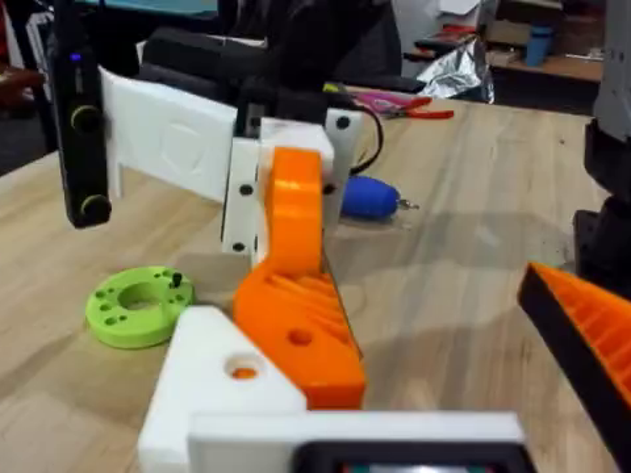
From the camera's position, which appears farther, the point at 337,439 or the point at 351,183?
the point at 351,183

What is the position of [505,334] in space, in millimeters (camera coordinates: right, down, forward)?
(158, 82, 402)

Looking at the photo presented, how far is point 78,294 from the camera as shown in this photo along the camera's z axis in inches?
16.82

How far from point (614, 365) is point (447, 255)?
0.334 metres

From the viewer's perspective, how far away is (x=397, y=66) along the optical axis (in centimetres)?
169.8

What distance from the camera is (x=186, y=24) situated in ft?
5.691

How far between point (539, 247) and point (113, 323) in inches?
16.70

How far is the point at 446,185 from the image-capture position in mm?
628

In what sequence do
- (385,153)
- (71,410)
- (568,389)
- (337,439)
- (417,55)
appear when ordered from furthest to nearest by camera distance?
1. (417,55)
2. (385,153)
3. (568,389)
4. (71,410)
5. (337,439)

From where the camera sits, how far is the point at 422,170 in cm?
66.9

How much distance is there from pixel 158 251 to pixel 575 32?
1844mm

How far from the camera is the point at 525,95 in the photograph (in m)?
1.913

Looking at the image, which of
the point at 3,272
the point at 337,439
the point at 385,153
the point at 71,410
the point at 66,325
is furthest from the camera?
the point at 385,153

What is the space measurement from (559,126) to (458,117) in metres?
0.165

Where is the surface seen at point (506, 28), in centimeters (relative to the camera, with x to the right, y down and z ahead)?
(71.6, -78.1, 182.2)

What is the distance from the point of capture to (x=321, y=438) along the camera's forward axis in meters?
0.103

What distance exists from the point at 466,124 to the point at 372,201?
39.1cm

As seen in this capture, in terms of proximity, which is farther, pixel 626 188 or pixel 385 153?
pixel 385 153

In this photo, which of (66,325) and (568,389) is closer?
(568,389)

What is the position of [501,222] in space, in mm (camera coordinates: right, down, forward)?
(213, -16, 554)

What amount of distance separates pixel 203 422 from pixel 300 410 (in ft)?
0.073

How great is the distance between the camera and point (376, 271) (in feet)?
1.544

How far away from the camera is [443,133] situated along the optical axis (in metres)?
0.787
